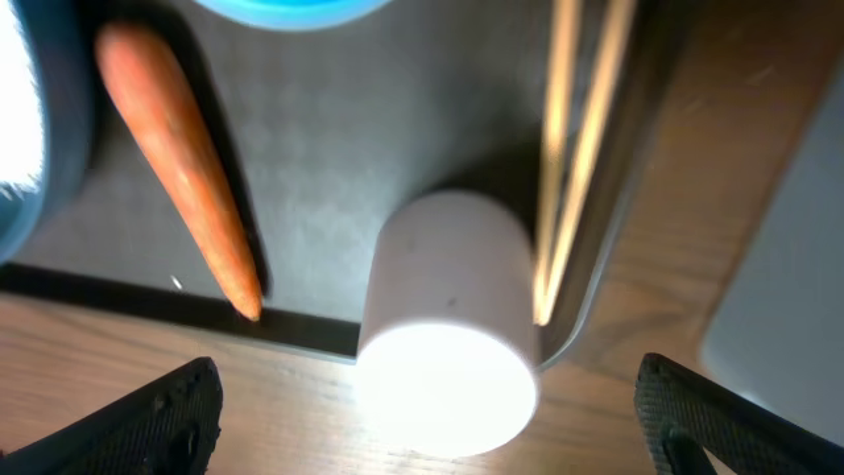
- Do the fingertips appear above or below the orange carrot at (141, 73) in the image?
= below
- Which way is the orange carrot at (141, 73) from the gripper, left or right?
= left
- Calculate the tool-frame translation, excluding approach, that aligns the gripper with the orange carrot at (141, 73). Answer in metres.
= 0.106 to the left, 0.060 up
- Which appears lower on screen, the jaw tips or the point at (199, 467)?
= the point at (199, 467)
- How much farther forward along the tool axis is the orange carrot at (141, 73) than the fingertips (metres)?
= 0.100
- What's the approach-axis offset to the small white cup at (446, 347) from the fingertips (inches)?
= 1.0
